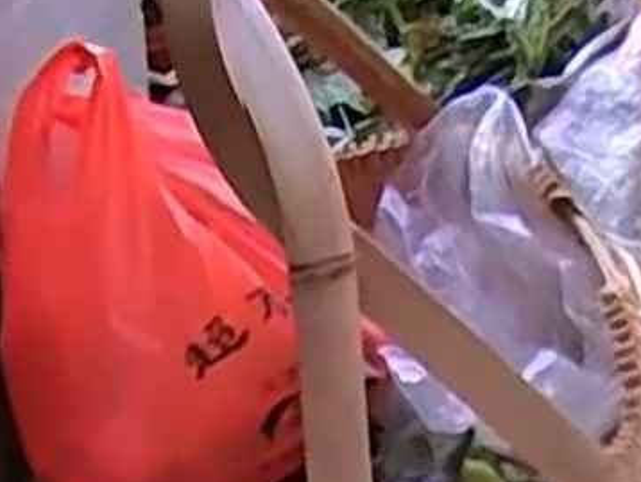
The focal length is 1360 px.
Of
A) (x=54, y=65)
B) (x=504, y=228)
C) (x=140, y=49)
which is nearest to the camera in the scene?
(x=54, y=65)

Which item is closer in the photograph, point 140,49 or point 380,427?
point 380,427

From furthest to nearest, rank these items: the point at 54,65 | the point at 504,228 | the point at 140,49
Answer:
the point at 140,49 → the point at 504,228 → the point at 54,65

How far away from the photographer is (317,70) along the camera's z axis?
1.15 m

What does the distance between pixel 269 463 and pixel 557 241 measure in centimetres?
24.3

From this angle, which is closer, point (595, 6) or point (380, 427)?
point (380, 427)

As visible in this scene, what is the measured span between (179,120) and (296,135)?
249 mm

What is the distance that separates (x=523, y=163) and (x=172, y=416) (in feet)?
1.00

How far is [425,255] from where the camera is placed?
928 millimetres

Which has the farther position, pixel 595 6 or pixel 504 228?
pixel 595 6

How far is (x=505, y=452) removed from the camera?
2.871ft

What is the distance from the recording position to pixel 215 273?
79.5 cm

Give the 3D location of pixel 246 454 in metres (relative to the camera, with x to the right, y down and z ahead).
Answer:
(-0.046, 0.133, 0.853)

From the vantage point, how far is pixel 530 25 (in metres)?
1.10

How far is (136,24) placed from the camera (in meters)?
1.09

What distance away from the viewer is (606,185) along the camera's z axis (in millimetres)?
1012

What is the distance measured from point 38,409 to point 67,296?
0.309ft

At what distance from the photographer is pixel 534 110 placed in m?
1.10

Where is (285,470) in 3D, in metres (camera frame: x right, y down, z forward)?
(-0.022, 0.146, 0.870)

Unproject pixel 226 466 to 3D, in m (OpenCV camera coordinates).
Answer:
(-0.058, 0.141, 0.855)

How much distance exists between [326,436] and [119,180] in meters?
0.21

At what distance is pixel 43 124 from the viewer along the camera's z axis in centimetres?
81.0

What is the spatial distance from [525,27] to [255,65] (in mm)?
519
